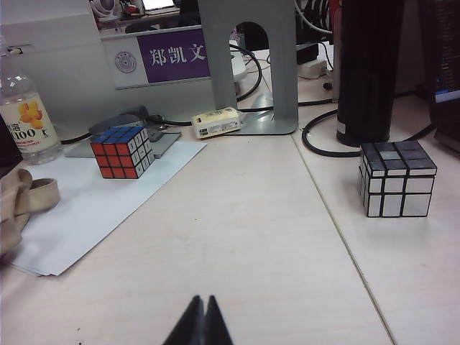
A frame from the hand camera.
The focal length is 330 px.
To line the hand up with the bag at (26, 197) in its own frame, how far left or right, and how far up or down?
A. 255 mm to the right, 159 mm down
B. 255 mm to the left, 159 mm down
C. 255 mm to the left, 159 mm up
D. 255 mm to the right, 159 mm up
B
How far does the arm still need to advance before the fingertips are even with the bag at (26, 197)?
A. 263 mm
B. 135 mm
A
